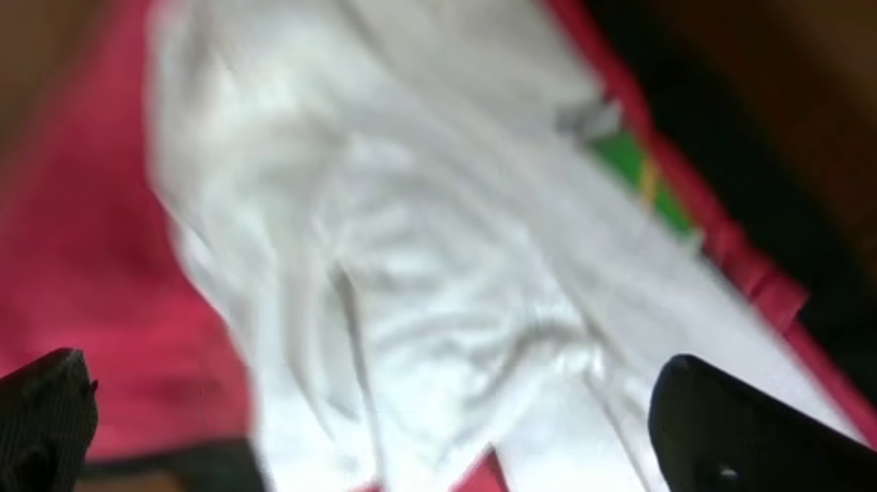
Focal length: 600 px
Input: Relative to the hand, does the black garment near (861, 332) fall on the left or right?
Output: Right.
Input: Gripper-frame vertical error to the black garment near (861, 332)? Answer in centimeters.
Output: Down: 11.4 cm.
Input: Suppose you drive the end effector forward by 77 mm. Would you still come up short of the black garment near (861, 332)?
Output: Yes.
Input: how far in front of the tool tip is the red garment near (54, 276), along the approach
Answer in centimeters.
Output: Approx. 12.2 cm.
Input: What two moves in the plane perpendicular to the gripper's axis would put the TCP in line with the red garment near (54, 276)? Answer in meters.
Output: Left: 0.125 m; down: 0.066 m.
